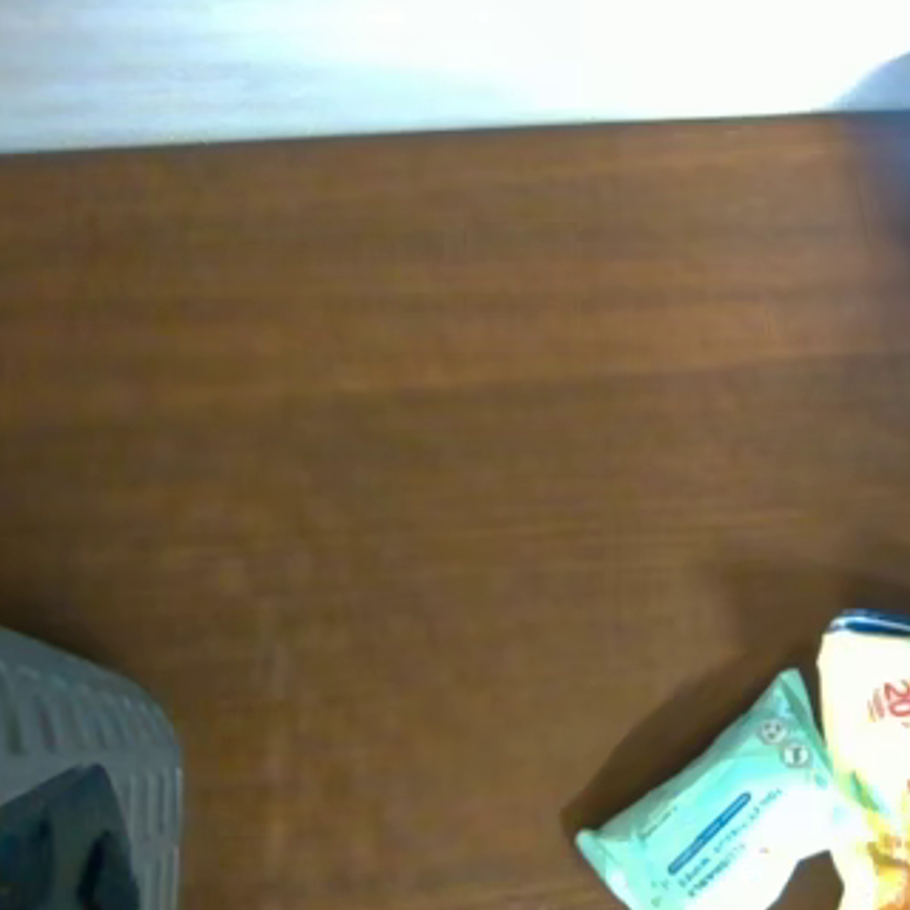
Tell the distance of the fingers tips to the teal packet. Tell me briefly.
0.346 meters away.
